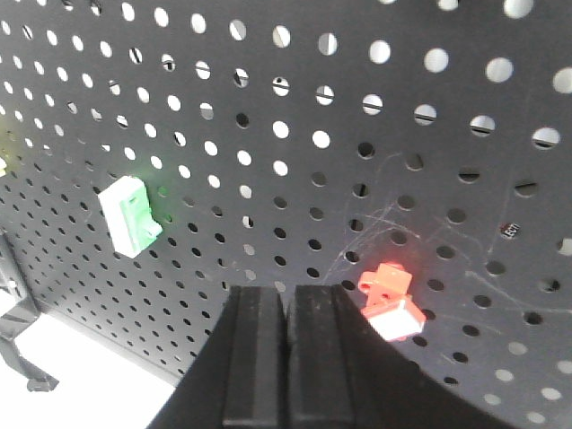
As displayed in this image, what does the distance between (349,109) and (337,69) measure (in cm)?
1.4

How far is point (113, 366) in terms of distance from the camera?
0.367 metres

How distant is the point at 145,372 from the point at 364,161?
0.925ft

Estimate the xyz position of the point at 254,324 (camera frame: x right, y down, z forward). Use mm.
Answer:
(-6, 22, 90)

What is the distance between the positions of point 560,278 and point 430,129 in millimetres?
65

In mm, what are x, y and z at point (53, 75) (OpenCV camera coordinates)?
(-112, -67, 214)

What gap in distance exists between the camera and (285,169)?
0.175m

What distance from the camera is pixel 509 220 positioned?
5.71 inches

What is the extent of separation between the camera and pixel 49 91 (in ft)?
0.726

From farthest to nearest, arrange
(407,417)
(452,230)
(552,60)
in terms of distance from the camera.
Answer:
(452,230) → (552,60) → (407,417)

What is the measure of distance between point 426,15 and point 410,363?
9.7cm

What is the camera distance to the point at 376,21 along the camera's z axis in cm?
13.3

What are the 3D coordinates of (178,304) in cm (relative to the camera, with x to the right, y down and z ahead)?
(-6.4, 5.3, 26.5)

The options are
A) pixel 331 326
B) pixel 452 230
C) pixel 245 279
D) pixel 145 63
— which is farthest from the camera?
pixel 245 279

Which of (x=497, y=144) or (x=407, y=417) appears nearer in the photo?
(x=407, y=417)

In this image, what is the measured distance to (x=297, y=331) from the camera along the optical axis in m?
0.085

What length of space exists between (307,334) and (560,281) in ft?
0.353

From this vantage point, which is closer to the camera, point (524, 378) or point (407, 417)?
point (407, 417)

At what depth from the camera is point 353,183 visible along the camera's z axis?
0.165 meters

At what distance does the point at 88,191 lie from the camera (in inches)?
9.85

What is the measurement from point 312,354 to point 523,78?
0.322ft

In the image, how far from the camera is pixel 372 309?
7.06 inches

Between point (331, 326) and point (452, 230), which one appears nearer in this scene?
point (331, 326)
